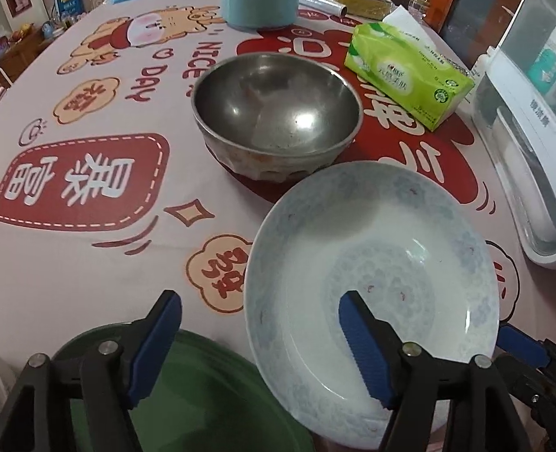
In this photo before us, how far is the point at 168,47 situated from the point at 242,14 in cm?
10.9

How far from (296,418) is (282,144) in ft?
0.535

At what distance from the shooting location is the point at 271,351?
126 mm

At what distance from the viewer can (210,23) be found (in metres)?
0.306

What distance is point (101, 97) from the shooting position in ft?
0.722

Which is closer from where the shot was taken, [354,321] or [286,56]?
[354,321]

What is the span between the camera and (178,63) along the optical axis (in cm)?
25.1

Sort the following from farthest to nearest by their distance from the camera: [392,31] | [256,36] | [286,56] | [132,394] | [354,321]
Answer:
[256,36]
[392,31]
[286,56]
[354,321]
[132,394]

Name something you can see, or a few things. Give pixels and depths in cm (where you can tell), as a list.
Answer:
- green tissue pack (406, 75): 21.2 cm
- pale blue patterned plate (371, 276): 16.3 cm
- green plate (215, 422): 11.2 cm
- steel bowl (276, 106): 17.8 cm
- white dish cabinet (545, 127)

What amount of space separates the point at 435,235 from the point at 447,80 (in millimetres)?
165

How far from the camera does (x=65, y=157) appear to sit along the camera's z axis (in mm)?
183

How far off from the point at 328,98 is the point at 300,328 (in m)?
0.154

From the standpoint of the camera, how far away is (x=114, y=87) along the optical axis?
0.227 m

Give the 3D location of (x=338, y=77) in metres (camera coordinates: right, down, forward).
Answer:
(0.046, -0.107, 0.169)

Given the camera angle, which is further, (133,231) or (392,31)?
(392,31)

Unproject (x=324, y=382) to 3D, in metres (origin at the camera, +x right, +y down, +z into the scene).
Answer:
(0.029, 0.092, 0.137)

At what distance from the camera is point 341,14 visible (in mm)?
352

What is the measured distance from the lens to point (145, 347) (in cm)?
7.2
